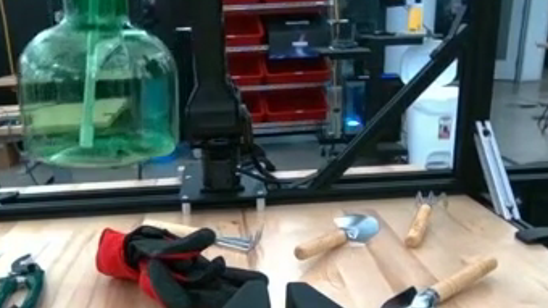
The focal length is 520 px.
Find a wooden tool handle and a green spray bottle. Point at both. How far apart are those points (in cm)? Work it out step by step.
Wooden tool handle: at (418, 228), depth: about 61.9 cm
Green spray bottle: at (95, 66), depth: about 26.5 cm
Gap across the image: about 30.4 cm
Depth gap = 61.9 - 26.5 = 35.4 cm
Total distance = sqrt(gap across the image^2 + depth gap^2) = sqrt(30.4^2 + 35.4^2) = 46.7 cm
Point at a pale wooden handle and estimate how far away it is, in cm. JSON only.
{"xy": [450, 286], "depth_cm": 48.0}
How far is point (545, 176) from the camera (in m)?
0.771
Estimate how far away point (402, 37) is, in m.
3.686
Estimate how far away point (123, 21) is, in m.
0.281
